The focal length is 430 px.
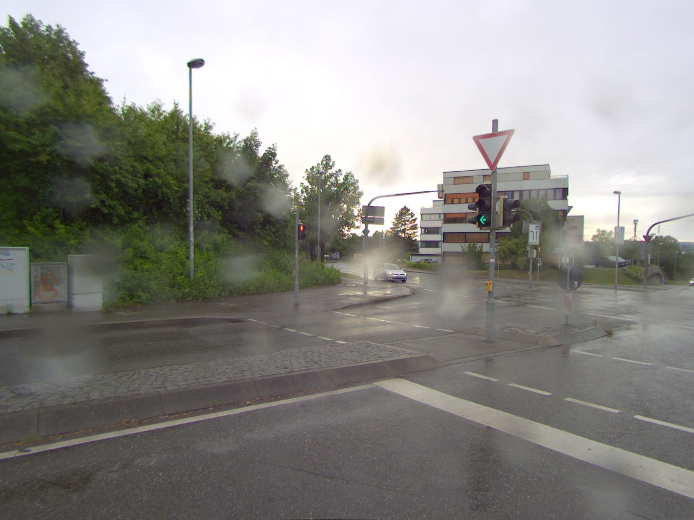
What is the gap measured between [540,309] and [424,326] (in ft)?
9.72

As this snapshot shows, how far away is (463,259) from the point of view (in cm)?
6739

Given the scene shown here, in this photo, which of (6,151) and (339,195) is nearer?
(6,151)

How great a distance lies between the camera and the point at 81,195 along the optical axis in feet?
43.2

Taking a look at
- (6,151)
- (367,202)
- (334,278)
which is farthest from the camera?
(367,202)

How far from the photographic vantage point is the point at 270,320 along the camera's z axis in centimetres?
1066

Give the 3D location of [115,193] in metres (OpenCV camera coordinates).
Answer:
(-8.21, -2.27, 14.86)

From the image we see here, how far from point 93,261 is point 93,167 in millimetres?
4463

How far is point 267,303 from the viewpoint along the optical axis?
46.0 ft

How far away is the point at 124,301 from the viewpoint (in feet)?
40.4

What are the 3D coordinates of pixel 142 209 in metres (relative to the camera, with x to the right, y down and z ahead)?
(-9.40, -2.23, 19.24)

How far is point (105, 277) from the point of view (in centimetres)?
1230

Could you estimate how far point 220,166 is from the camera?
21.9 m

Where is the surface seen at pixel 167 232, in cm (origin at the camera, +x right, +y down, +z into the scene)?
(-782, -114, 1830)

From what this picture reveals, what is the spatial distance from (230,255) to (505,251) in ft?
162

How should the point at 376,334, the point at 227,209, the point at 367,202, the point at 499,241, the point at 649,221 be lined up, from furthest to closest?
the point at 499,241 > the point at 649,221 > the point at 367,202 > the point at 227,209 > the point at 376,334

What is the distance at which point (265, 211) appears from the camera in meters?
25.8

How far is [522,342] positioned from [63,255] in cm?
1239

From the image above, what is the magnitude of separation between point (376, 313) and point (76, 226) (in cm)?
1099

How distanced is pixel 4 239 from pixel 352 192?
3690 cm

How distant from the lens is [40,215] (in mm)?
13103

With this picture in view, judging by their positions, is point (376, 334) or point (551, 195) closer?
point (376, 334)

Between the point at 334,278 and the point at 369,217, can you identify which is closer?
the point at 334,278
